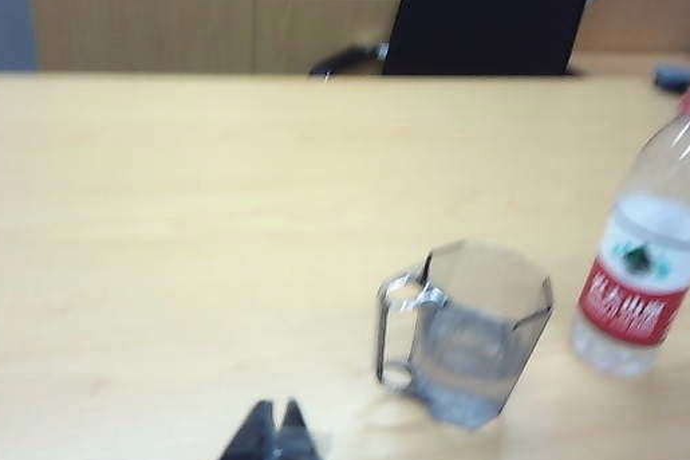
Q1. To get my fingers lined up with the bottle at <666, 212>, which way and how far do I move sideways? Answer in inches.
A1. 8.7 to the right

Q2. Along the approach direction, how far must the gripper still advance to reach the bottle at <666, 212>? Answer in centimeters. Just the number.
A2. 27.6

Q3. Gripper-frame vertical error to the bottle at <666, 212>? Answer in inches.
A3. 5.2 down

